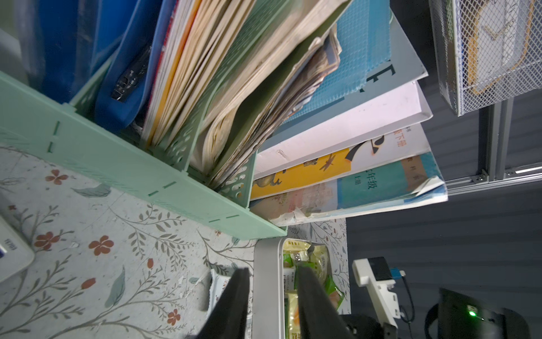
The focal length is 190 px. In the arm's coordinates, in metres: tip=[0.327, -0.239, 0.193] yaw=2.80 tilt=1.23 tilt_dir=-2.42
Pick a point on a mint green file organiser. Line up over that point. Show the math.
Mint green file organiser: at (49, 128)
Going straight down, the gripper lands at: (125, 277)
Error right in the picture ≈ -0.093 m
Error up in the picture ≈ 0.084 m
Picture right, in the arm's axes = (cos(yaw), sin(yaw)) = (cos(2.80), sin(2.80)) = (-0.942, 0.335)
Picture up, in the arm's axes = (-sin(yaw), cos(yaw)) = (-0.335, -0.942)
Move = error right × picture right + error up × picture up = -0.093 × (-0.942, 0.335) + 0.084 × (-0.335, -0.942) = (0.059, -0.110) m
Goal = tip + move = (0.327, -0.239) + (0.059, -0.110) = (0.386, -0.349) m
Length of the move = √(0.059² + (-0.110)²) = 0.125 m
Lined up before moving (within 0.02 m)? 0.125 ≥ 0.02, so no
